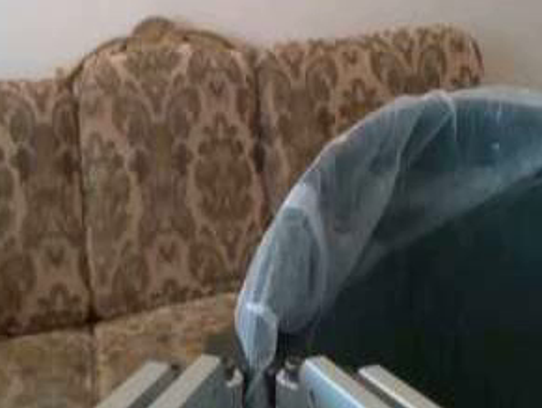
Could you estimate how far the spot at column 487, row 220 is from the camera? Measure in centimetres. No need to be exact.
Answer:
27
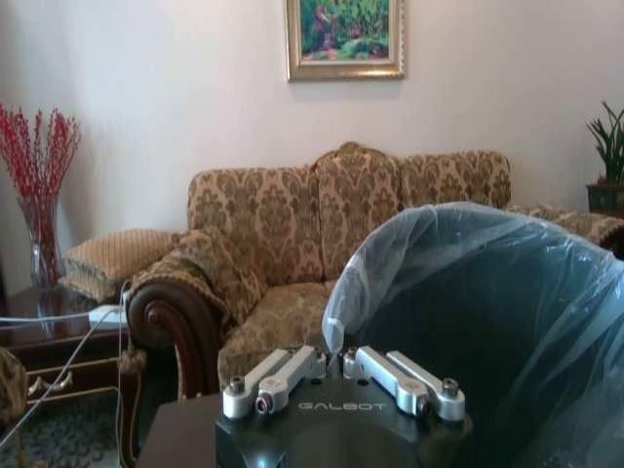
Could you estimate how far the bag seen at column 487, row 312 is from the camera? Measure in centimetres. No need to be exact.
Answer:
26
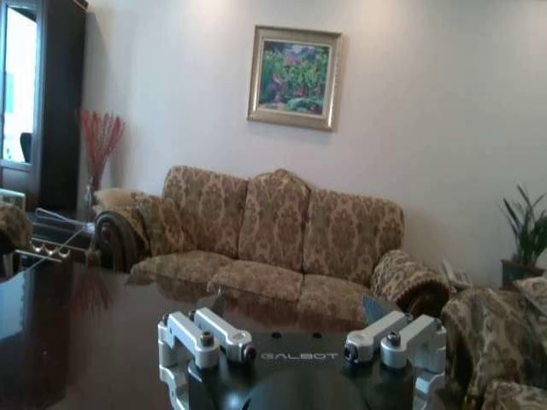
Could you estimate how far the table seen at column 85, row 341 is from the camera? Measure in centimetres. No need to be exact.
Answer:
83
